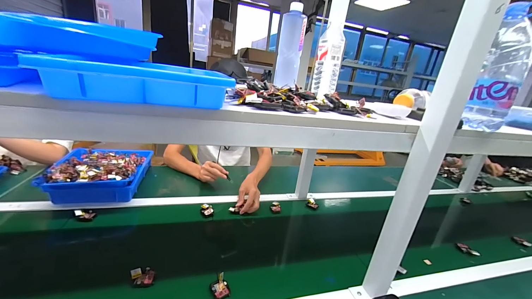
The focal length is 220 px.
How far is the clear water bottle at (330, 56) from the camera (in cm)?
63.4
